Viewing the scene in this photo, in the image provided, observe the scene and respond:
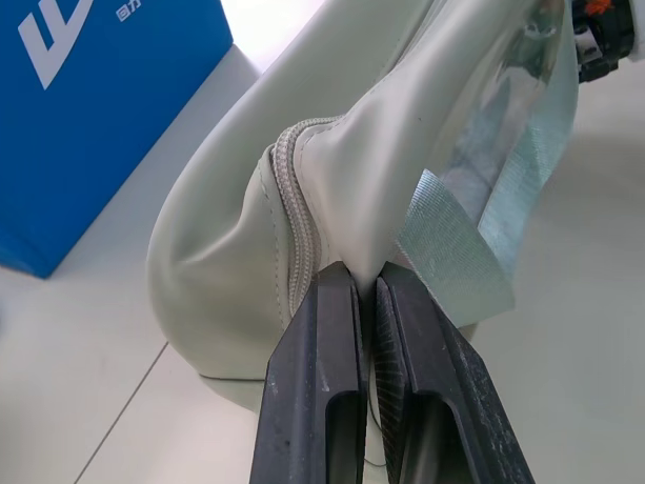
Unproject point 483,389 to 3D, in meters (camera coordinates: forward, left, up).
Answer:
(0.062, -0.024, -0.022)

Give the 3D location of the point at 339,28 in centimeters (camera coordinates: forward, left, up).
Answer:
(13.8, -0.5, 7.1)

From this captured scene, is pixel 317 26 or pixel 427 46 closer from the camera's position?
pixel 427 46

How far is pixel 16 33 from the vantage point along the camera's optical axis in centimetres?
25.3

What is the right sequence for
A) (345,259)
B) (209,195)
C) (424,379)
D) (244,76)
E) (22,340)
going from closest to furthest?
(424,379)
(345,259)
(209,195)
(22,340)
(244,76)

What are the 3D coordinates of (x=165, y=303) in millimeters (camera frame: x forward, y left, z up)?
(119, 45, -18)

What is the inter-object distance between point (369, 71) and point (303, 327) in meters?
0.10

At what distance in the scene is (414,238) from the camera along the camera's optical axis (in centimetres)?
10.9

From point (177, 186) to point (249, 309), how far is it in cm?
4.0

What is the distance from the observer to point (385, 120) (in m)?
0.09

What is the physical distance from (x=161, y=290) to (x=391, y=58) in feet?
0.35

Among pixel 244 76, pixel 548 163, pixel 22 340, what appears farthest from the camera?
pixel 244 76

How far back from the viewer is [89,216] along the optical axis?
1.085ft

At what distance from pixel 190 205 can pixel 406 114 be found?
0.200ft

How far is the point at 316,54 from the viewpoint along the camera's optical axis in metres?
0.13

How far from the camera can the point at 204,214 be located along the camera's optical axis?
11.3cm

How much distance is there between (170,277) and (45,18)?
0.852ft

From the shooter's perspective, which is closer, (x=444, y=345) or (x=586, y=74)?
(x=444, y=345)

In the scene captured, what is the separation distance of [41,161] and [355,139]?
27.8cm

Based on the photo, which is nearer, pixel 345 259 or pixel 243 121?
pixel 345 259

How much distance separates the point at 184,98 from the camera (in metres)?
0.41

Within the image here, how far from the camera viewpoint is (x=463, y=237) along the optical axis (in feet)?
0.40

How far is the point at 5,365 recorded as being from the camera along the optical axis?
270 mm
